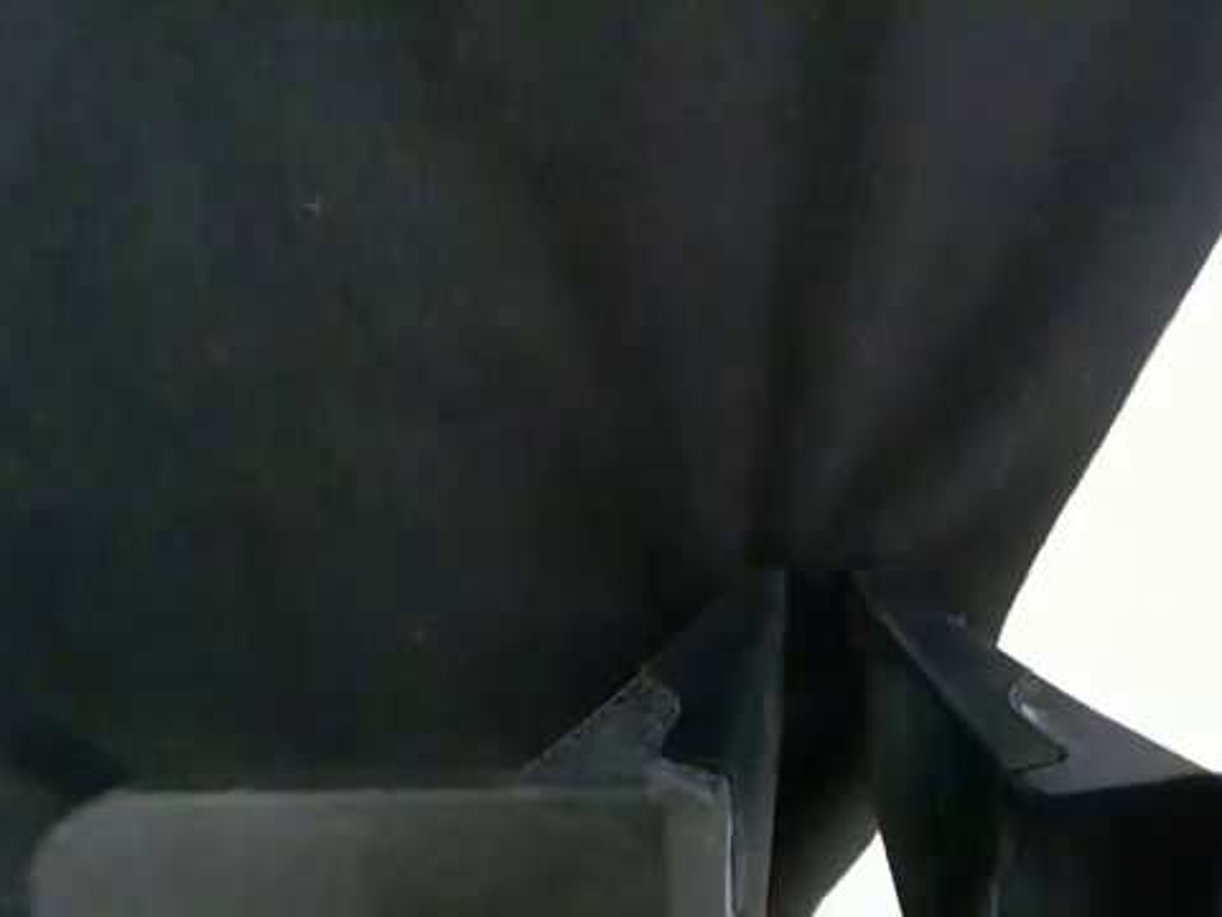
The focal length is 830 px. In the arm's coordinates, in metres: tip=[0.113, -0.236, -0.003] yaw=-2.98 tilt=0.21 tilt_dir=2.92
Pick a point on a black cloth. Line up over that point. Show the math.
Black cloth: at (787, 536)
Where the gripper would land: (802, 603)
Gap right in the picture ≈ -0.002 m
Gap up in the picture ≈ 0.009 m
Picture right, in the arm's axes = (cos(yaw), sin(yaw)) = (cos(-2.98), sin(-2.98)) = (-0.987, -0.161)
Picture up, in the arm's axes = (-sin(yaw), cos(yaw)) = (0.161, -0.987)
Move = gap right × picture right + gap up × picture up = -0.002 × (-0.987, -0.161) + 0.009 × (0.161, -0.987) = (0.003, -0.009) m
New position = tip + move = (0.113, -0.236) + (0.003, -0.009) = (0.116, -0.245) m
Length of the move = √(0.003² + (-0.009)²) = 0.009 m
Lined up before moving (within 0.02 m)? 0.009 < 0.02, so yes
